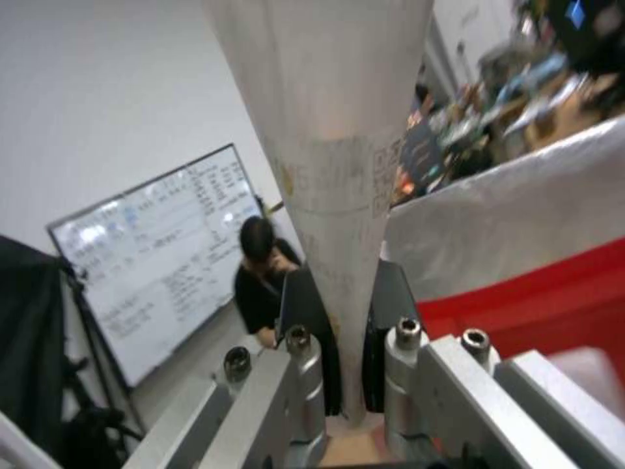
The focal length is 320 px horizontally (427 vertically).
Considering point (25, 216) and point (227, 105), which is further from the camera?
point (227, 105)

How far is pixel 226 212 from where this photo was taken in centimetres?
259.9

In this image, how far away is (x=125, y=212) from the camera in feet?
6.881

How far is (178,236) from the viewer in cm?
230.1

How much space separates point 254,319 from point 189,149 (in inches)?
53.37

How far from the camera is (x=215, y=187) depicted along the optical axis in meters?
2.560

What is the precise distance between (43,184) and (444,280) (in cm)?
242.8

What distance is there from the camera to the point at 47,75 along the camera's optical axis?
2.069 meters

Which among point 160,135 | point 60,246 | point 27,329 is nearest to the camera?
point 27,329

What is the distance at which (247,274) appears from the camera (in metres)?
1.797

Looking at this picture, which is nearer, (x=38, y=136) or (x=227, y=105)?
(x=38, y=136)

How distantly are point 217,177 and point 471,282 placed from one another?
2453 millimetres

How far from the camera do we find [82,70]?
2199mm

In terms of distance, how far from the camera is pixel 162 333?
84.16 inches

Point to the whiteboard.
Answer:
[157,248]

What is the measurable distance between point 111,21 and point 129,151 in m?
0.817

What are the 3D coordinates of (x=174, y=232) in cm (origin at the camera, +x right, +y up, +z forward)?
(-101.3, 4.5, 228.4)

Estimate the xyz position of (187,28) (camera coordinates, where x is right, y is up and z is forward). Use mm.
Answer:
(-1117, 1410, 2768)
